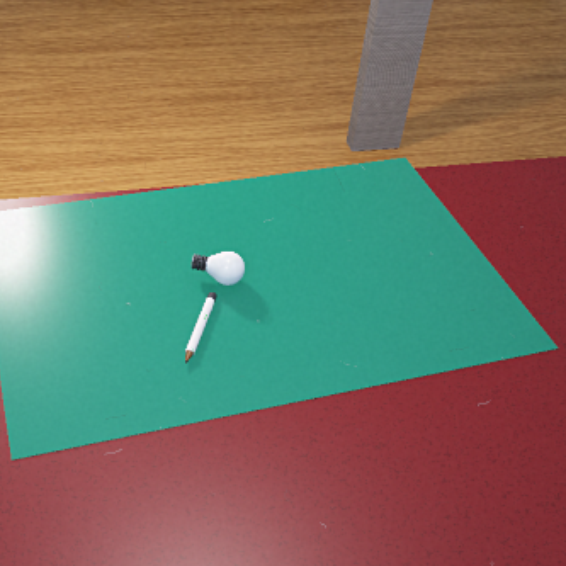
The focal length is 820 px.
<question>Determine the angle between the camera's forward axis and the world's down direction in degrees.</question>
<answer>49 degrees.</answer>
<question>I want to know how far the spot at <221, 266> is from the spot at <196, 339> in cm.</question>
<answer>9.2 cm.</answer>
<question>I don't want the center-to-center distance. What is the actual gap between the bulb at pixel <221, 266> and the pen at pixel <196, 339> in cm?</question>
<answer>1.5 cm.</answer>
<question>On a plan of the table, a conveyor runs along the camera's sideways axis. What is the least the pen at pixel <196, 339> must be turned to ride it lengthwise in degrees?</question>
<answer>79 degrees.</answer>
